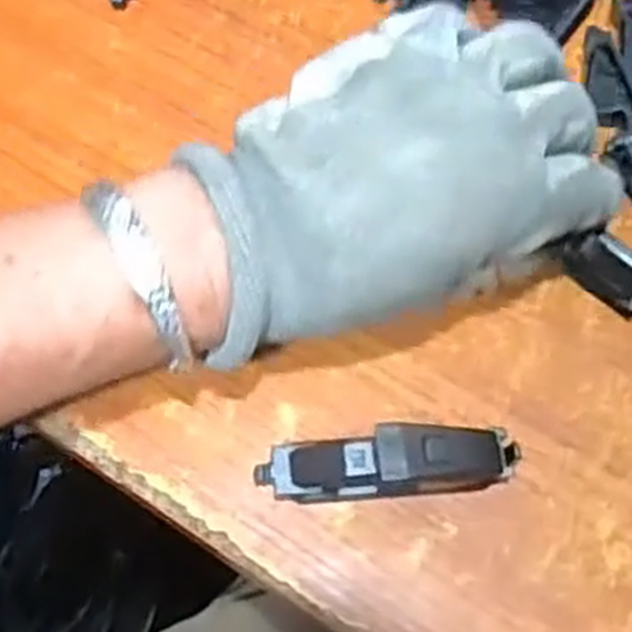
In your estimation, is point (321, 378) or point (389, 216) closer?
point (389, 216)

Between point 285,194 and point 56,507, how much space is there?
527 millimetres

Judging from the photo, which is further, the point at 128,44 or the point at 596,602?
the point at 128,44

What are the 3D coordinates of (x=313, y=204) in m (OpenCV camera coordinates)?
(-0.001, -0.033, 0.289)

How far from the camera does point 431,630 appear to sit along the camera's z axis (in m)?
0.318

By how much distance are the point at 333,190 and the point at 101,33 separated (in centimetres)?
16.0

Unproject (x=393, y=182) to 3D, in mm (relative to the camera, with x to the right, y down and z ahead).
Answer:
(22, -39, 288)

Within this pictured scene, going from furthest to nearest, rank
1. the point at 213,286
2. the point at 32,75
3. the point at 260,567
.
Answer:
1. the point at 32,75
2. the point at 260,567
3. the point at 213,286

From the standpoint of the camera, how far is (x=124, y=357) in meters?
0.286

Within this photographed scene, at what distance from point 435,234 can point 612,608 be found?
131 millimetres

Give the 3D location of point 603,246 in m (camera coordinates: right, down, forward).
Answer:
(0.097, -0.024, 0.346)

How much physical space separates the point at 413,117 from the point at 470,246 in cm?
4.2

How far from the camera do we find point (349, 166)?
0.953ft

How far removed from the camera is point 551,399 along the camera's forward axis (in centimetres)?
34.5

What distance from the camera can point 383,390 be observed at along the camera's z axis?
346 millimetres

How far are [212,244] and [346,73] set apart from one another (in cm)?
6.9

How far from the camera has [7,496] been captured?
0.734 metres

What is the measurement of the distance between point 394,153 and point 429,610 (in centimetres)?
14.2

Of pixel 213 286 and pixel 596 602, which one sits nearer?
pixel 213 286

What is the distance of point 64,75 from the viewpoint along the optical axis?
384mm

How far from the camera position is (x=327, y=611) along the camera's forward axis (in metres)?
0.318

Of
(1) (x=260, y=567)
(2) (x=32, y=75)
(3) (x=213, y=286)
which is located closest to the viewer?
(3) (x=213, y=286)

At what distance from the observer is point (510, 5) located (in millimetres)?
386
